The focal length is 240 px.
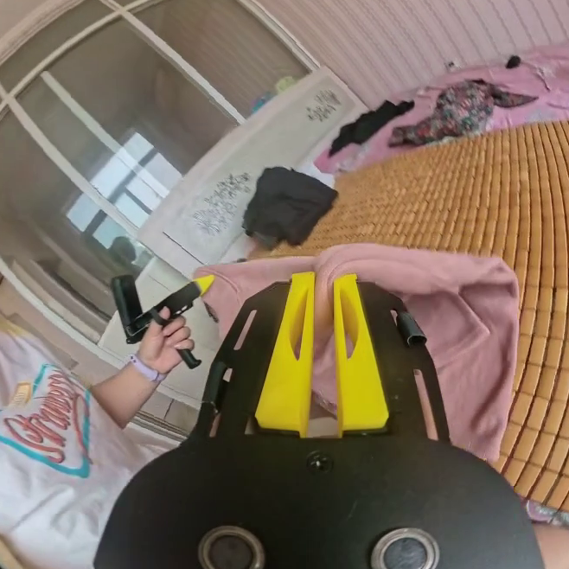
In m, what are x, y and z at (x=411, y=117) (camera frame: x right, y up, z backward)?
(0.671, 0.925, -1.013)

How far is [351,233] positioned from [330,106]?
1.489m

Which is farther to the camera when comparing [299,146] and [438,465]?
[299,146]

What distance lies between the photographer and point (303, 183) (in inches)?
40.46

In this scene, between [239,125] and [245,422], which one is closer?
[245,422]

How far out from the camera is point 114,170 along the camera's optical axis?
3.897 feet

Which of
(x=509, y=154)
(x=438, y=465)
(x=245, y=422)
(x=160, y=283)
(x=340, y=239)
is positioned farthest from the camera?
(x=160, y=283)

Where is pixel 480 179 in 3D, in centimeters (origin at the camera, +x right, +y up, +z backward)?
(51.4, 28.0, -46.7)

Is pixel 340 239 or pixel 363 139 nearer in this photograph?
pixel 340 239

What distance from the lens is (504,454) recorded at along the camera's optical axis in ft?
0.605

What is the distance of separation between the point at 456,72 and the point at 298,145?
1.270 m

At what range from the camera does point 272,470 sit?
45 mm

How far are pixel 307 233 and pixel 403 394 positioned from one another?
991 mm

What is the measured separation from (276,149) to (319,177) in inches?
23.11

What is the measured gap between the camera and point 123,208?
1230mm

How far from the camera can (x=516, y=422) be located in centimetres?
19.6

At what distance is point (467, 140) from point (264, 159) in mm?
1191

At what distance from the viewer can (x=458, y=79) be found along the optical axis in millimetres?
871

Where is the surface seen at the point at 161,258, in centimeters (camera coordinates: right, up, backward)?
(-69.8, 13.5, -128.2)

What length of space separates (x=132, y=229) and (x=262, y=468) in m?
1.481

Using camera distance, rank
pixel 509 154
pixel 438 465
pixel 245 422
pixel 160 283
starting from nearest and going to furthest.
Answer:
pixel 438 465
pixel 245 422
pixel 509 154
pixel 160 283

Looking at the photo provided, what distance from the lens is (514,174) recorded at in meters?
0.379

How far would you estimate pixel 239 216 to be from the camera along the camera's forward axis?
55.75 inches
